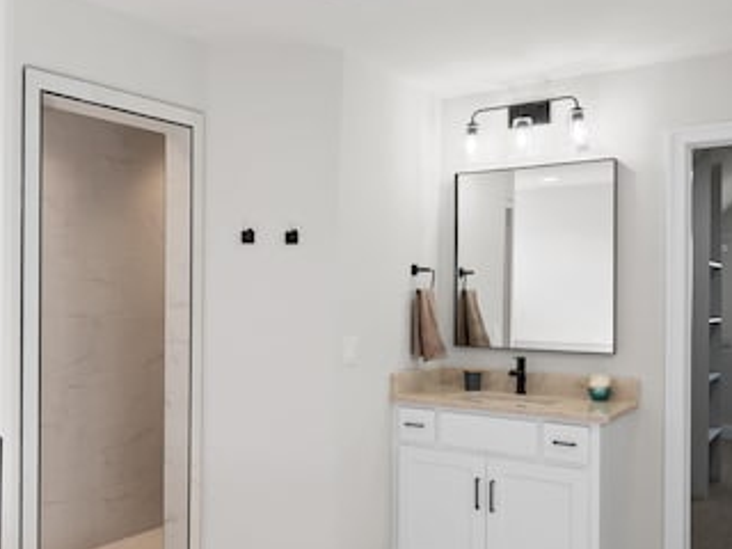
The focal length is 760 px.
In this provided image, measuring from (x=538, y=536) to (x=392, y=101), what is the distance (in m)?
2.13

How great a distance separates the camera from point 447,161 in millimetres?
4186

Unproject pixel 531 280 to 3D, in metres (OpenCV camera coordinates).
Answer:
(0.83, 0.03, 3.89)

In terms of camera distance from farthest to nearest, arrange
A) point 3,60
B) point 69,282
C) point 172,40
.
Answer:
point 69,282 > point 172,40 > point 3,60

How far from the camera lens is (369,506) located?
355cm

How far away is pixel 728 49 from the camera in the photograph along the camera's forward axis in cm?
338

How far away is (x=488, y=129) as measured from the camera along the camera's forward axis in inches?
159

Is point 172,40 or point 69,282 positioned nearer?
point 172,40

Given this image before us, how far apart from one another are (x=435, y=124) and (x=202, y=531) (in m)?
2.39

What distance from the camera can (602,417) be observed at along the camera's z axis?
318 centimetres

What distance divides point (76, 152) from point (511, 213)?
2286 millimetres

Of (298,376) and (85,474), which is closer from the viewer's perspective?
(298,376)

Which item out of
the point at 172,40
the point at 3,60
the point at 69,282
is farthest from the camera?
the point at 69,282

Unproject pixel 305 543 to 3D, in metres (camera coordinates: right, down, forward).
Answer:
(-0.27, 1.18, 3.31)

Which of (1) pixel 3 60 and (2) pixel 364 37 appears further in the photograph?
(2) pixel 364 37

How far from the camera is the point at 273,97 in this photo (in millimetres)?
3353

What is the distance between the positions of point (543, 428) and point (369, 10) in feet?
6.09

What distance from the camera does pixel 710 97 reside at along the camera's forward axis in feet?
11.3

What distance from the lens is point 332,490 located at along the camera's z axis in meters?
3.32

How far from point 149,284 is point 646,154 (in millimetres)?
2702

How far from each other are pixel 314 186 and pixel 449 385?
1.41 m

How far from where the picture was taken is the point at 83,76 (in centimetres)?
281

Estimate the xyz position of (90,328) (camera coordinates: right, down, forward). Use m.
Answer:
(-1.47, 0.29, 4.01)
